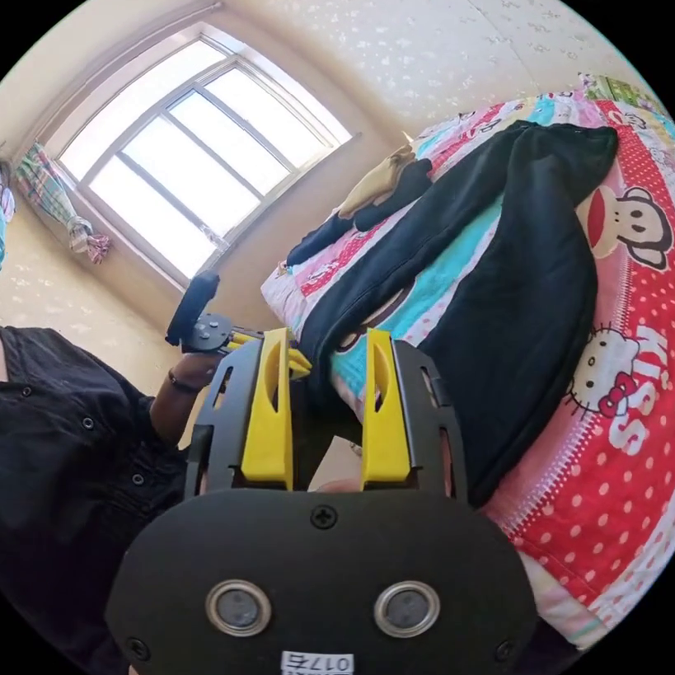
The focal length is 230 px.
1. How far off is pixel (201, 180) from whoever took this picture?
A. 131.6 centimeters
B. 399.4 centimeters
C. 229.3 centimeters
A.
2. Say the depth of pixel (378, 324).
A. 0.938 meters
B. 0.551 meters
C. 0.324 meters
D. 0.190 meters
C.
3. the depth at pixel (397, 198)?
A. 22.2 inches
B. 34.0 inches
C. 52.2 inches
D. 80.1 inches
A.
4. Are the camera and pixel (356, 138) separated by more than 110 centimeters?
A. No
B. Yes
B.
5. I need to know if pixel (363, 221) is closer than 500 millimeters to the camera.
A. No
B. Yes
A.
